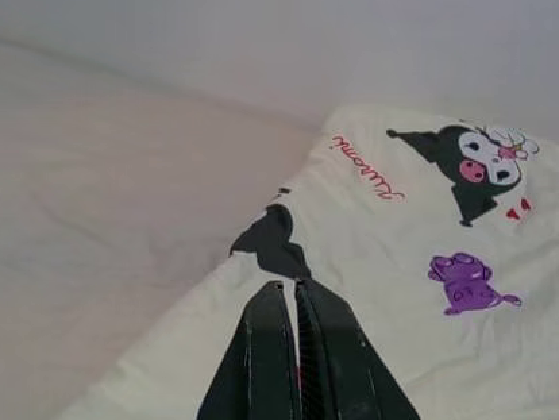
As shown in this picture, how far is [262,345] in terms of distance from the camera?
0.275 ft

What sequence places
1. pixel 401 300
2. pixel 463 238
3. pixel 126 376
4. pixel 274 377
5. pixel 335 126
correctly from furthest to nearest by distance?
pixel 335 126, pixel 463 238, pixel 401 300, pixel 126 376, pixel 274 377

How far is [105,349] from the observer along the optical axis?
54.2 cm

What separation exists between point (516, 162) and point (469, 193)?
0.111 m

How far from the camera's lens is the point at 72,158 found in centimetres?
84.2

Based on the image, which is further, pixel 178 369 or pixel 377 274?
pixel 377 274

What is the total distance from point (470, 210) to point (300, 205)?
24.6cm

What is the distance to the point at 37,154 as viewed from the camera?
0.835 metres

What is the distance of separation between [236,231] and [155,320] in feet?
0.662

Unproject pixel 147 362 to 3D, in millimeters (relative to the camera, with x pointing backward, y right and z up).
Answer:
(-479, -118, -137)

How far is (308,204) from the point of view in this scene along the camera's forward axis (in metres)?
0.725

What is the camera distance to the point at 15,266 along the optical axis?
629mm

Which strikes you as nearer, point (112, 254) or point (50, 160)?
point (112, 254)

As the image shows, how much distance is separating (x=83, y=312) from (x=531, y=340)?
477 mm

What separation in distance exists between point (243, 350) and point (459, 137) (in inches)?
33.89

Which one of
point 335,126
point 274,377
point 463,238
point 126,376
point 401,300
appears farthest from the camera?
point 335,126

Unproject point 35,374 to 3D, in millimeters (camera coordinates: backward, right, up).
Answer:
(-505, -236, -159)

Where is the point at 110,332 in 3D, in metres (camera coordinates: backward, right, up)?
(-0.560, -0.179, -0.130)

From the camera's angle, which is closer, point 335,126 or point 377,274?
point 377,274

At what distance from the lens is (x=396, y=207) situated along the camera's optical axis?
0.762 m

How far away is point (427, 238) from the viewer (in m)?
0.716

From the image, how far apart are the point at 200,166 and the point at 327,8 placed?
35.0cm

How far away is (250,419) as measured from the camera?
71 mm
